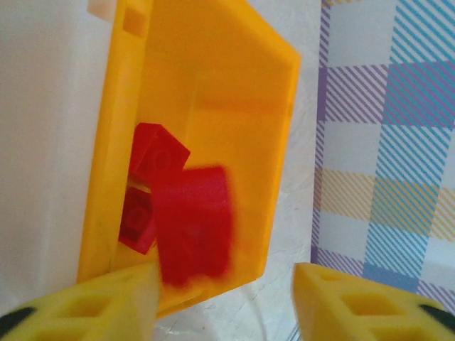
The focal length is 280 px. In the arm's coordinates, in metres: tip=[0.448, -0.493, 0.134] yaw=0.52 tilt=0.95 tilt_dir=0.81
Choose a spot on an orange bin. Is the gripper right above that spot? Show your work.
Orange bin: pixel (234, 84)
Spot straight below the gripper: (74, 212)
Error right in the picture ≈ 0.088 m
Error up in the picture ≈ 0.069 m
Picture right, in the arm's axes = (cos(yaw), sin(yaw)) = (cos(0.52), sin(0.52)) = (0.868, 0.497)
Picture up, in the arm's axes = (-sin(yaw), cos(yaw)) = (-0.497, 0.868)
Move = error right * picture right + error up * picture up = 0.088 * (0.868, 0.497) + 0.069 * (-0.497, 0.868) = (0.042, 0.104) m
New position = tip + move = (0.448, -0.493) + (0.042, 0.104) = (0.490, -0.389) m
Length of the move = sqrt(0.042^2 + 0.104^2) = 0.112 m
Lined up (within 0.02 m)? 0.112 >= 0.02, so no
